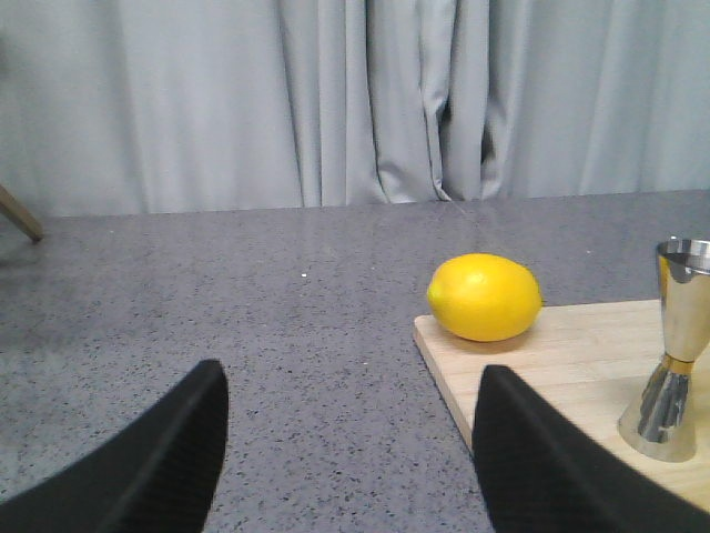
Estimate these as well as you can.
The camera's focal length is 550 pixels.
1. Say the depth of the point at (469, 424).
Approx. 33.0 centimetres.
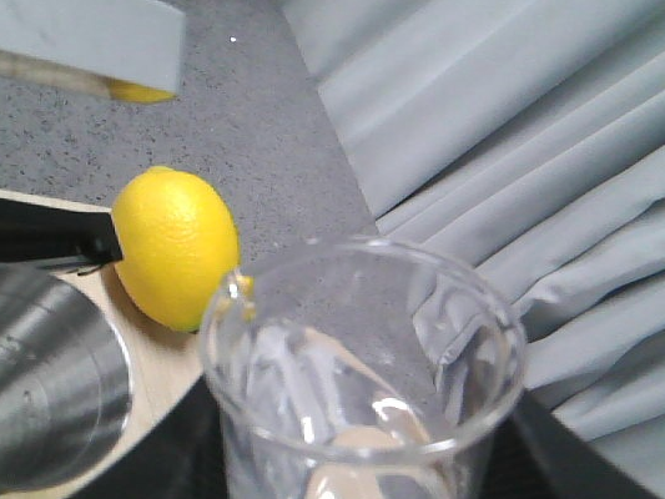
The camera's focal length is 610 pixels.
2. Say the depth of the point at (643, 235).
Approx. 50.5 centimetres.
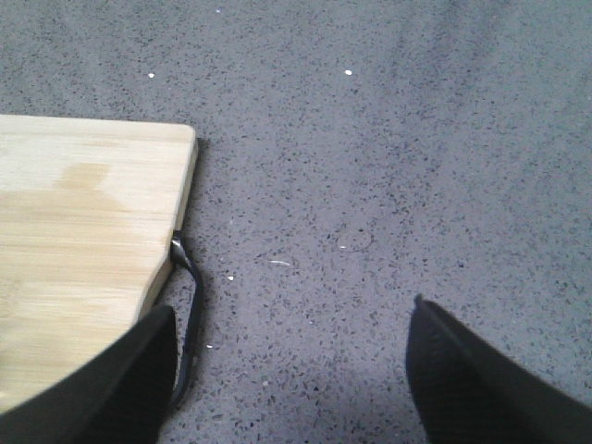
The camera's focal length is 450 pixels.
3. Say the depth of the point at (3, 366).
Approx. 20.0 centimetres.
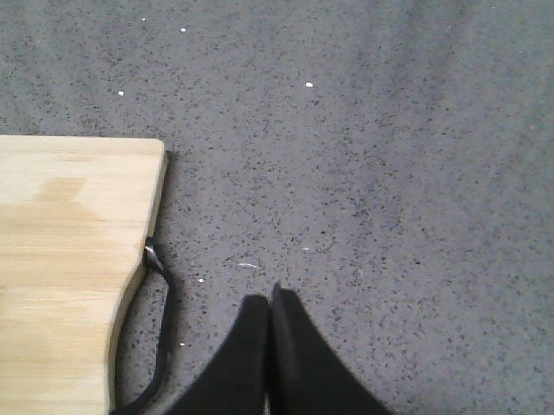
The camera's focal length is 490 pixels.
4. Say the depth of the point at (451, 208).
Approx. 33.0 centimetres.
